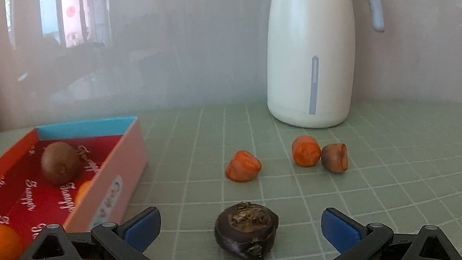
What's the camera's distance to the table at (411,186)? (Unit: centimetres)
22.1
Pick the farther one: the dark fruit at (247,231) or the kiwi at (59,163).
kiwi
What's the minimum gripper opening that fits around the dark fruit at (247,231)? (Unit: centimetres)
4.3
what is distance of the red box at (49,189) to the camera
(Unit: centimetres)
22.9
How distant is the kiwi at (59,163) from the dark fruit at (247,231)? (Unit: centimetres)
21.5
